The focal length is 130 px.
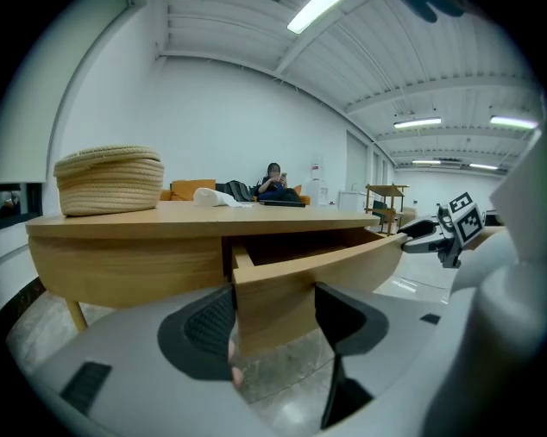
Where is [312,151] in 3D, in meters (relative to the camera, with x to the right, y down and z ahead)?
(0.747, -1.287, 2.264)

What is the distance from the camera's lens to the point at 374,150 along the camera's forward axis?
3567 mm

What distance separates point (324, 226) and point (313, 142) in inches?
103.82

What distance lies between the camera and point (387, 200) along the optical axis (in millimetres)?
4109

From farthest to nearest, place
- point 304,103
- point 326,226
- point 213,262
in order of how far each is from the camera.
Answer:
1. point 304,103
2. point 326,226
3. point 213,262

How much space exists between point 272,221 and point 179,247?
0.362 ft

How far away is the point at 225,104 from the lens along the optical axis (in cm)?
146.2

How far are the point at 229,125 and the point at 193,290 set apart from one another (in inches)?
81.26

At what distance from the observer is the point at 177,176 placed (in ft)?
4.509

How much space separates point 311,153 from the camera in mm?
2253

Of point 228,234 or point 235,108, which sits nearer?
point 228,234

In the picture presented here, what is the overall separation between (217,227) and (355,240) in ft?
0.976

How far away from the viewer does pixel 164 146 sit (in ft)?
4.018

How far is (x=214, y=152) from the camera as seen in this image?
1541mm

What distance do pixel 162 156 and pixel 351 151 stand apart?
13.236 ft

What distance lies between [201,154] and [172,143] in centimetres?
40.8

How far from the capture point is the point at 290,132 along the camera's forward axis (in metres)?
1.993

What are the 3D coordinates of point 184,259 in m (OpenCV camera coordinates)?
(-0.105, 0.048, 0.131)

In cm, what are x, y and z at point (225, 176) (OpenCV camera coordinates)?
(-65.0, -57.6, 166.2)

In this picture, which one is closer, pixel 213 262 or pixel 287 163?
pixel 213 262

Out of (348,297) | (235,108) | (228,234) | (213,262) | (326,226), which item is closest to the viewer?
(348,297)

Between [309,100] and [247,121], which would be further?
[309,100]

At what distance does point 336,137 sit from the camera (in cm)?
252.8
